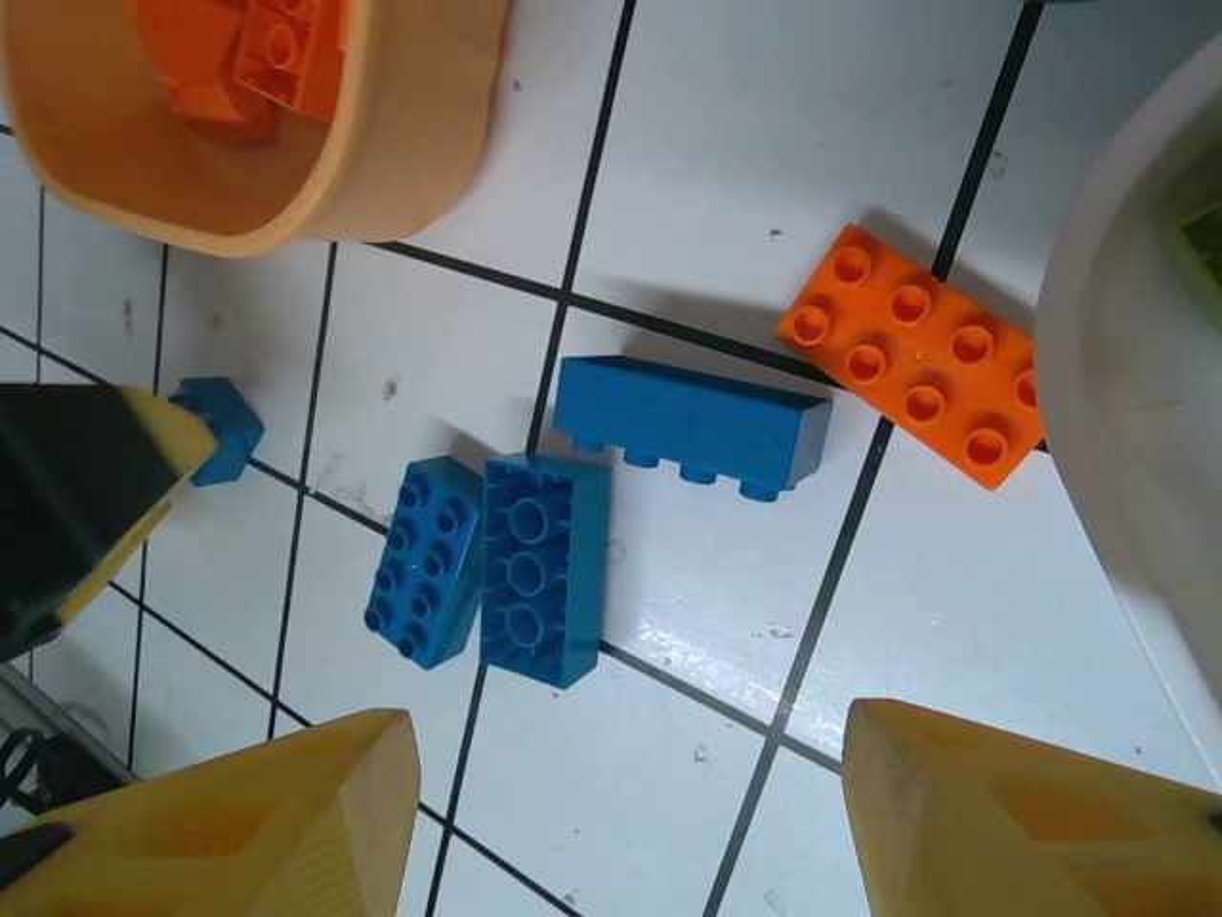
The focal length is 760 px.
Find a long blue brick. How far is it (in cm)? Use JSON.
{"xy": [692, 426], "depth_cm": 17.9}
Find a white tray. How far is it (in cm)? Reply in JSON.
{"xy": [1146, 440], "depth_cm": 16.1}
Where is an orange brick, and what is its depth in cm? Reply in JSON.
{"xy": [917, 383], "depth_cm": 17.3}
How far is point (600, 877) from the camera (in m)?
0.251
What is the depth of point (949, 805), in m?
0.065
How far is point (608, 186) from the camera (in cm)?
21.4
